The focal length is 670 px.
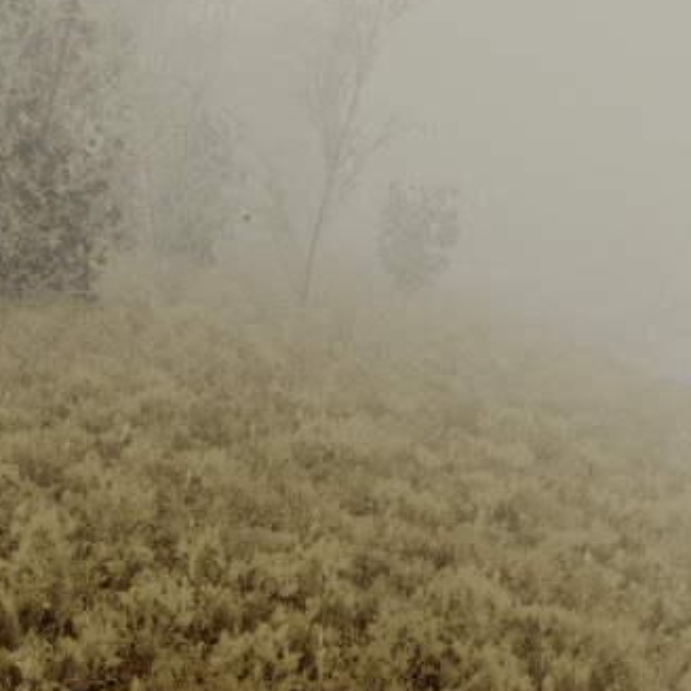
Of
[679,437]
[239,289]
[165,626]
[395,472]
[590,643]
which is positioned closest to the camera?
[165,626]

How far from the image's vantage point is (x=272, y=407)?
9.37 m

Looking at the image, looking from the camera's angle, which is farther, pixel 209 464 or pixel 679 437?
pixel 679 437

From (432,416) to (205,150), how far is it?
68.1 feet

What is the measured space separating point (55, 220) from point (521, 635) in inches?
432

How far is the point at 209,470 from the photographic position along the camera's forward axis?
7.42 m

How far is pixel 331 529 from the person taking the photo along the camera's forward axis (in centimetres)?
715

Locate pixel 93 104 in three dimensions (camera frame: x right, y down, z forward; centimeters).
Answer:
(-451, -431, 1307)

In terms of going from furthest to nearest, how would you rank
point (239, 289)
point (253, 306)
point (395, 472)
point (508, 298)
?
point (508, 298), point (239, 289), point (253, 306), point (395, 472)

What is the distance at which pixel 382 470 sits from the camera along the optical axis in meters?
8.79

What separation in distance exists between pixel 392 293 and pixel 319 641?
73.1 ft

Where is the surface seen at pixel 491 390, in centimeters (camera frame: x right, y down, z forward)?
(316, 100, 1415)

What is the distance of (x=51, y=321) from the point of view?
11.4 meters

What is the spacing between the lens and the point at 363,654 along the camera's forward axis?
4735mm

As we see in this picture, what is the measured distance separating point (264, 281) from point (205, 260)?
226cm

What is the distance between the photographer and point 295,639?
502cm

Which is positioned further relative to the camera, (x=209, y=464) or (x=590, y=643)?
(x=209, y=464)

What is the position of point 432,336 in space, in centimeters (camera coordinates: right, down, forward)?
(272, -23, 2053)

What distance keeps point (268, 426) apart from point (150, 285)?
9000mm

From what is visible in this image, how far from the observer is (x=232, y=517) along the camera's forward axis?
692 centimetres

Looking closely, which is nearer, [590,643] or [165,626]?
[165,626]
